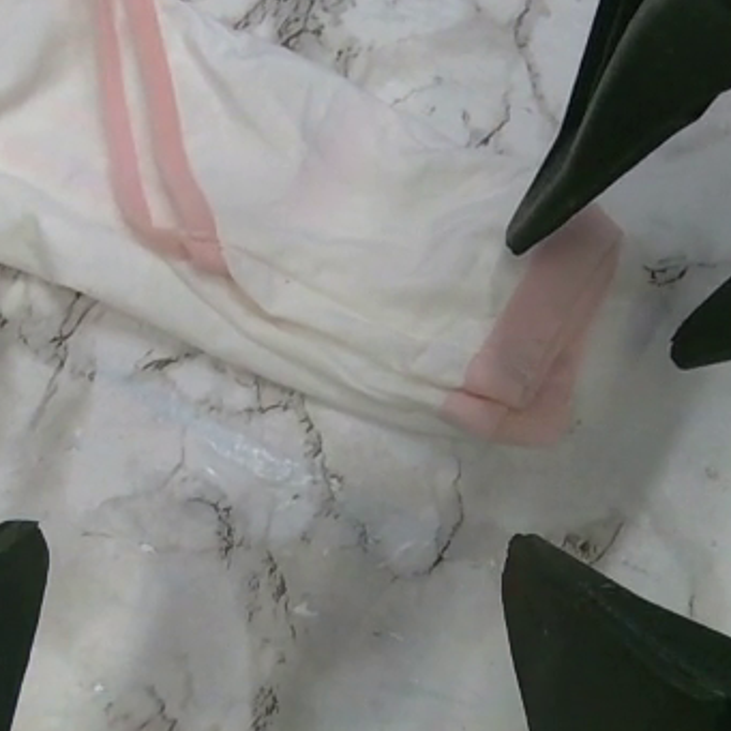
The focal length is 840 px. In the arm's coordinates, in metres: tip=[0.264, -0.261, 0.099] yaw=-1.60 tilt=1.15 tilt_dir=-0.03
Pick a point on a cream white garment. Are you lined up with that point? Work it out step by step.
Cream white garment: at (88, 136)
Going straight down, the gripper lands at: (274, 602)
Offset right in the image ≈ -0.058 m
Offset up in the image ≈ 0.139 m
Image right, in the arm's axes = (cos(yaw), sin(yaw)) = (cos(-1.60), sin(-1.60)) = (-0.029, -1.000)
Image up, in the arm's axes = (-sin(yaw), cos(yaw)) = (1.000, -0.029)
Move = offset right × image right + offset up × image up = -0.058 × (-0.029, -1.000) + 0.139 × (1.000, -0.029) = (0.141, 0.054) m
Target = tip + move = (0.264, -0.261) + (0.141, 0.054) = (0.405, -0.207) m
Length of the move = √(0.141² + 0.054²) = 0.151 m
Lined up (within 0.02 m)? 0.151 ≥ 0.02, so no
